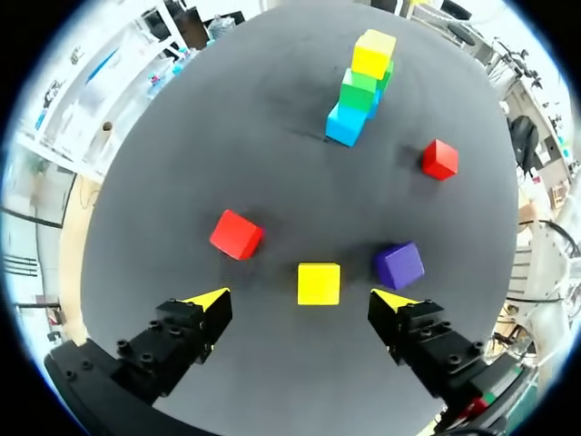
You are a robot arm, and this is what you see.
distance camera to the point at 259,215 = 17 cm
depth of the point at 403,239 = 16 cm
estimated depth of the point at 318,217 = 17 cm
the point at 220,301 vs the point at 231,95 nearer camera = The point at 220,301
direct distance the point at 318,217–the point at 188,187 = 14 cm
